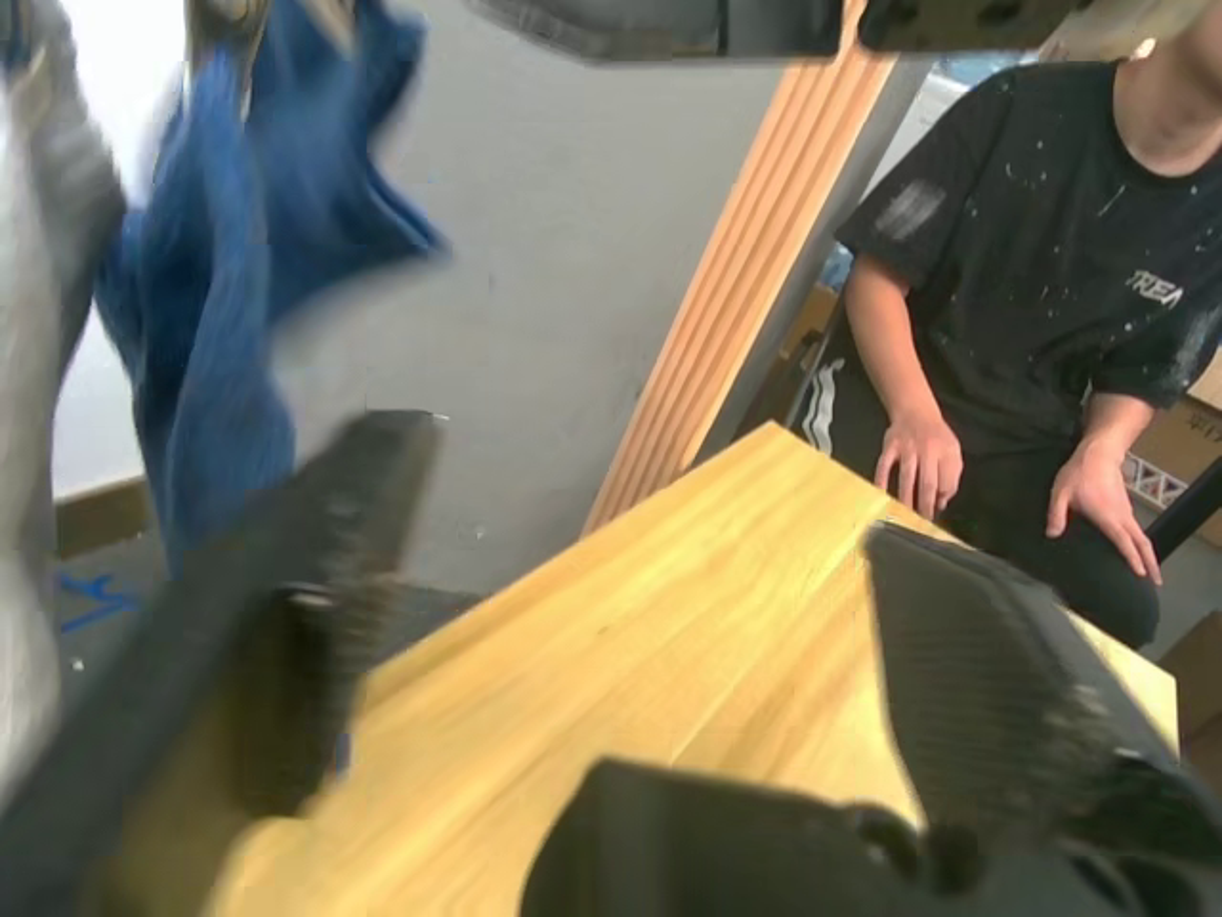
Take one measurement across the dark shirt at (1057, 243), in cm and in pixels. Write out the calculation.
Real size ≈ 43.7 cm
Edges: (968, 91), (1153, 406)
Apparent size = sqrt((1153 - 968)^2 + (406 - 91)^2) = 365 px
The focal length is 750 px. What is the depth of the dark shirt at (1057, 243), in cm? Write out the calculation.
Depth = focal length * real size / apparent size = 750 * 43.7 / 365 = 89.8 cm
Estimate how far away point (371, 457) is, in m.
0.09
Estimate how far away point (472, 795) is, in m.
0.26
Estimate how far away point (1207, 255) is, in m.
0.85
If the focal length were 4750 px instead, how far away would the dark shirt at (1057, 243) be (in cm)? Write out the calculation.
Depth = focal length * real size / apparent size = 4750 * 43.7 / 365 = 568.7 cm
